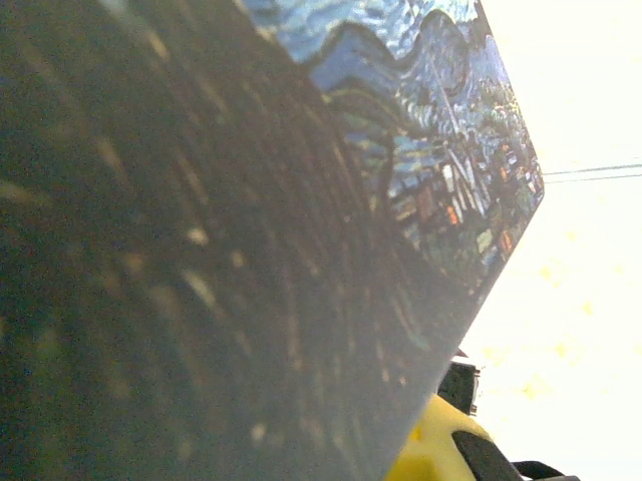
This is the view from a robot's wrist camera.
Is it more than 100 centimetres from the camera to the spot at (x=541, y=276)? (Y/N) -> N
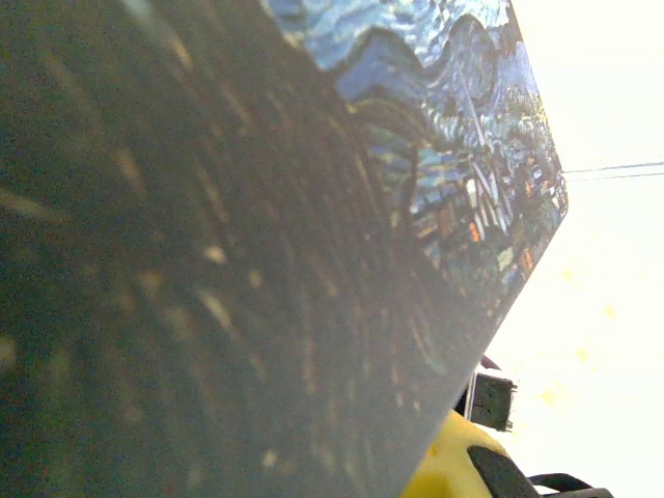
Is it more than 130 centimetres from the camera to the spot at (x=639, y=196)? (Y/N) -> N
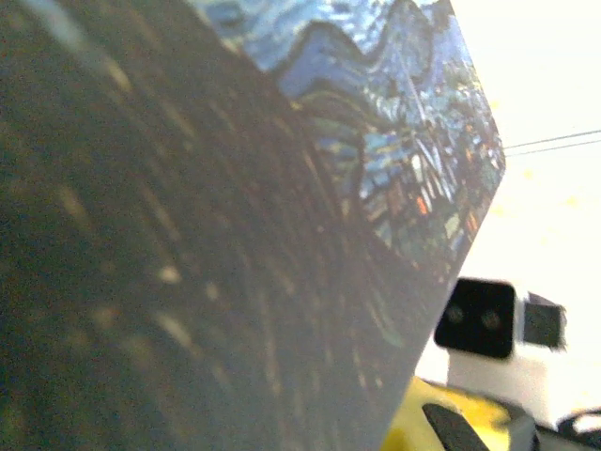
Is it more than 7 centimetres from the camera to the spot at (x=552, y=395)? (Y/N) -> Y
